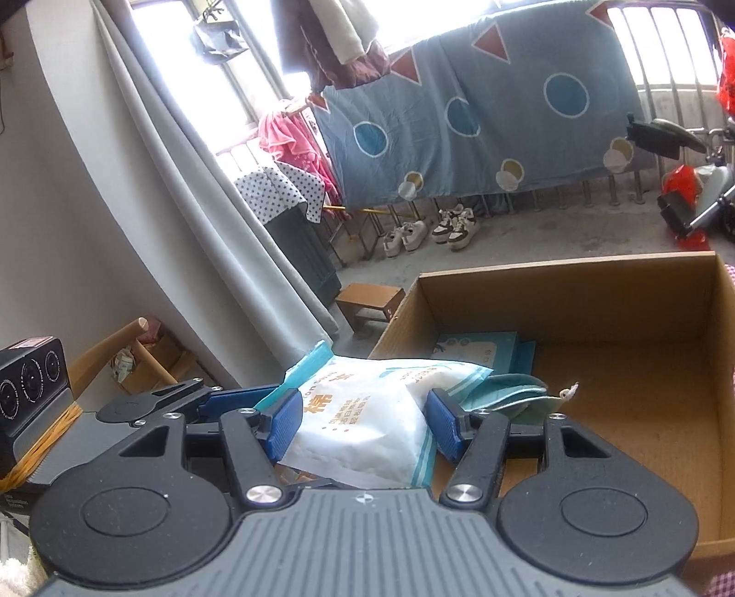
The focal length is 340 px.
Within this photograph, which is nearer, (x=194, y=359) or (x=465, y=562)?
(x=465, y=562)

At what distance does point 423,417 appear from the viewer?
0.13m

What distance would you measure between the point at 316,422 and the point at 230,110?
241.0cm

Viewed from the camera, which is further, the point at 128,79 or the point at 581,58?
the point at 581,58

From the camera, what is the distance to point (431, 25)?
3.977 ft

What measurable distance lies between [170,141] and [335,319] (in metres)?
1.05

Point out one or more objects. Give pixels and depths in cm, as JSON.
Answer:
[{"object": "open cardboard box", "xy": [565, 271], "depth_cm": 30.7}, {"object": "grey curtain", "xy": [193, 193], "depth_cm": 99.9}, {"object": "flat blue packet", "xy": [478, 345], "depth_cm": 40.1}, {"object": "teal towel", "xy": [515, 395], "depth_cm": 29.8}]

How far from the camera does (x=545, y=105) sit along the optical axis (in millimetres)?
1153

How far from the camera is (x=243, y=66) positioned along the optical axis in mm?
1832

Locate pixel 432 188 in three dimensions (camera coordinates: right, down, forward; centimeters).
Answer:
(36.1, -67.6, 174.1)

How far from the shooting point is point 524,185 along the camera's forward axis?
1473mm

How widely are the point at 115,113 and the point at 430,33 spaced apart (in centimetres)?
143.5

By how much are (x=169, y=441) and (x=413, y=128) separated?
1799mm

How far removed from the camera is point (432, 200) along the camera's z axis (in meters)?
1.84

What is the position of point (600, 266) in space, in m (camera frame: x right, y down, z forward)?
(0.235, -0.047, 0.282)

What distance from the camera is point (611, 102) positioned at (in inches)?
38.26

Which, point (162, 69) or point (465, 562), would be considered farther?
point (162, 69)

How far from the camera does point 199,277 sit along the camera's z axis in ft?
3.52
